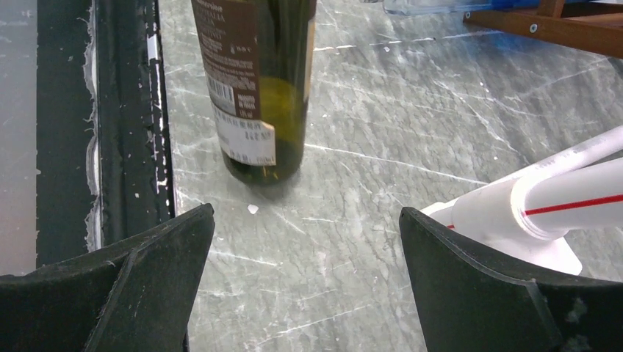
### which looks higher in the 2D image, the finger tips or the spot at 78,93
The spot at 78,93 is higher in the 2D image.

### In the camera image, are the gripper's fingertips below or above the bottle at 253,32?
The gripper's fingertips appear below the bottle at 253,32 in the camera image.

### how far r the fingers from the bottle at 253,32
About 10.2 centimeters straight-line.

